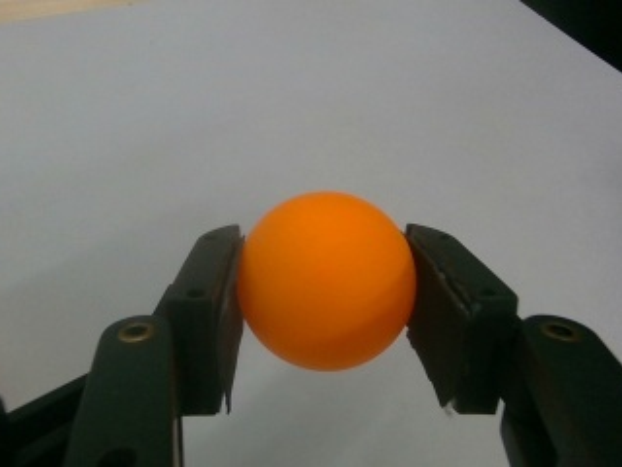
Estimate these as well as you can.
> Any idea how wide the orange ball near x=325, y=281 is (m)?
I'd say 0.035 m.
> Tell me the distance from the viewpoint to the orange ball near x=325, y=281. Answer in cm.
It's roughly 7.2 cm from the lens.
